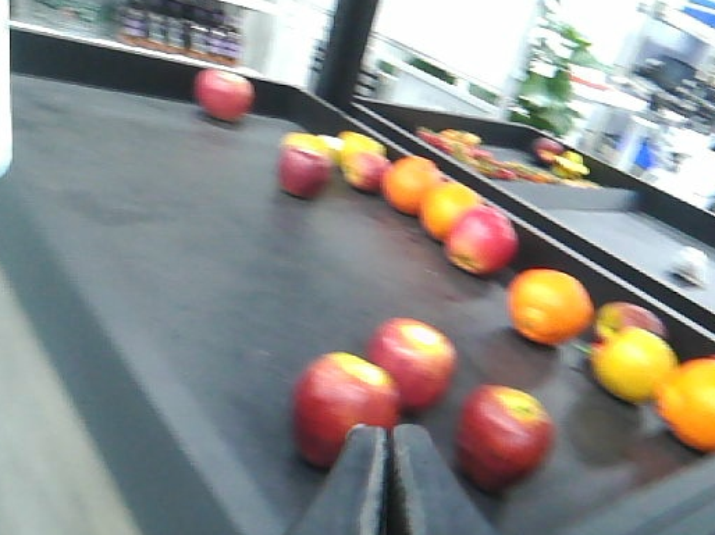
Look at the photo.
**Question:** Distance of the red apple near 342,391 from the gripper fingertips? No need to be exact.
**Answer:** 15 inches.

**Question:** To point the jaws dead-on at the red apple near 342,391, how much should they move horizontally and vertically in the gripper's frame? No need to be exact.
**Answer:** 1 inch left, then 6 inches down.

